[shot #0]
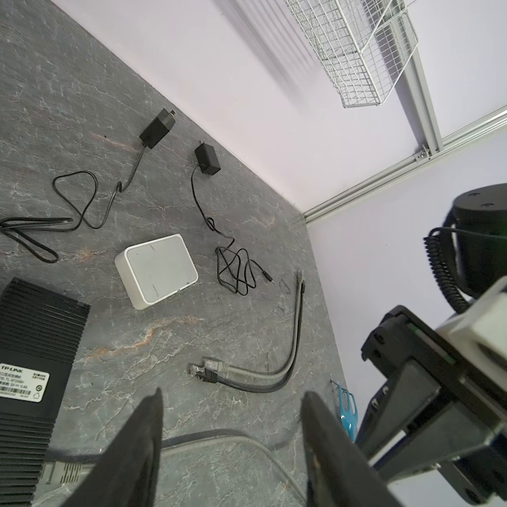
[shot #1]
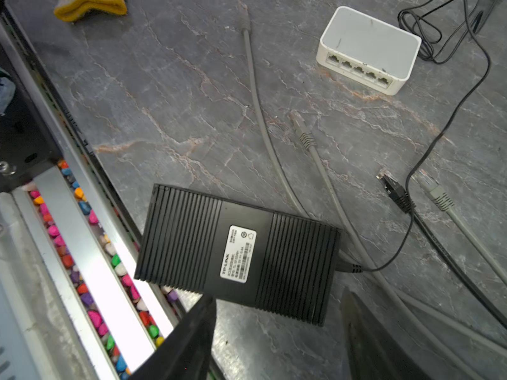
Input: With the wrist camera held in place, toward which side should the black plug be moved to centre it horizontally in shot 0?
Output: right
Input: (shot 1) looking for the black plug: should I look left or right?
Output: right
